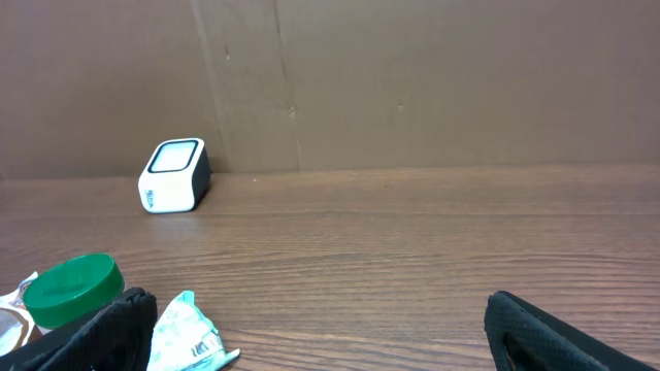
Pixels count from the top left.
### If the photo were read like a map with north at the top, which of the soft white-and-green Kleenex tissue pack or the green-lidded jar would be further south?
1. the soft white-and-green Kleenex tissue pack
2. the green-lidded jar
1.

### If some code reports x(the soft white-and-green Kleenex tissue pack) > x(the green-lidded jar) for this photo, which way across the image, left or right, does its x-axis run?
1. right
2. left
1.

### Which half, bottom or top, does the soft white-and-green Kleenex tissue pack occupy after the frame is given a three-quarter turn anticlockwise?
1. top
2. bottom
1.

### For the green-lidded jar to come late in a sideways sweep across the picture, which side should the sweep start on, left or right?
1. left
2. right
2.

